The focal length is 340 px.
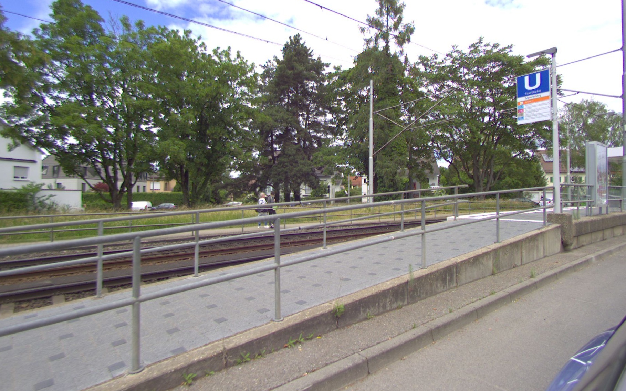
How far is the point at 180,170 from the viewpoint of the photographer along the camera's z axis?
28219mm

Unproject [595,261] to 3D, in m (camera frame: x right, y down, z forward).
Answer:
(5.98, 1.35, 7.36)

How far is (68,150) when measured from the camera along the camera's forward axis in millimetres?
21571

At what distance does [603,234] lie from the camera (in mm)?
9867

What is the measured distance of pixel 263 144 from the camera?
28.6 m

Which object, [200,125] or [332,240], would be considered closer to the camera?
[332,240]

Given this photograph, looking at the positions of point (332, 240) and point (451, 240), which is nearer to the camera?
point (451, 240)

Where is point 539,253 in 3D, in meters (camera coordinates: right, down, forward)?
(4.53, 1.11, 6.94)

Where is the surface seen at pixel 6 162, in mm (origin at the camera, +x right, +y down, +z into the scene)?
(-30717, -3138, 33708)

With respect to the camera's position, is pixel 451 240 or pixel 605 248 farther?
pixel 605 248

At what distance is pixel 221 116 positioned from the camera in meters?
25.3

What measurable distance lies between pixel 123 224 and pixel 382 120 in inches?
799

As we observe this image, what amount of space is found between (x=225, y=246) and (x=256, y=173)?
24176mm

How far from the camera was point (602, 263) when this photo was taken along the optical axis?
7.22m

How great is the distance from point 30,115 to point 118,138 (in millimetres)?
4679

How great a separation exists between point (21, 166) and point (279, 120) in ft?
90.6

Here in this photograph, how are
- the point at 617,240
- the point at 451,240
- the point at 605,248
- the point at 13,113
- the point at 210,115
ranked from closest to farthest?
the point at 451,240 < the point at 605,248 < the point at 617,240 < the point at 13,113 < the point at 210,115

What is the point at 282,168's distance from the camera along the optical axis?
32.0 m

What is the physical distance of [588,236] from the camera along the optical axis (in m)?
9.10

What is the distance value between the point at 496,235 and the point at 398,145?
73.0ft

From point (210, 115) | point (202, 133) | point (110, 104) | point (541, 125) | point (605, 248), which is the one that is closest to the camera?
point (605, 248)

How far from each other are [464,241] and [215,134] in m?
21.2

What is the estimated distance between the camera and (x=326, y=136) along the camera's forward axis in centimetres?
4005
